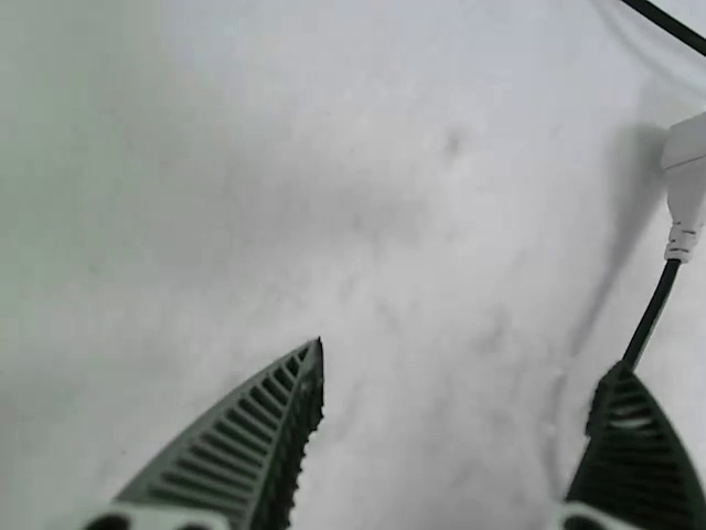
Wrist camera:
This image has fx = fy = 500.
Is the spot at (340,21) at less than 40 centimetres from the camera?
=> yep
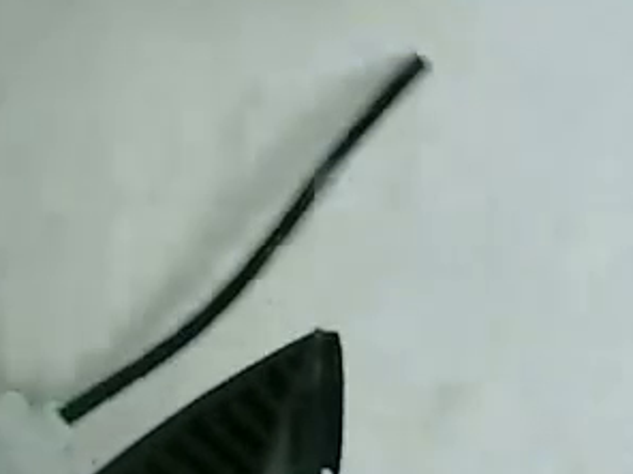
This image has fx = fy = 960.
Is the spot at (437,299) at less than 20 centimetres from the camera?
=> nope
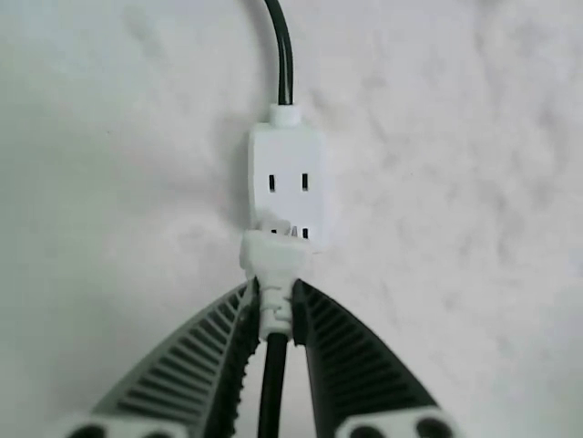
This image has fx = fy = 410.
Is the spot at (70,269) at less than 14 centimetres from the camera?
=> nope
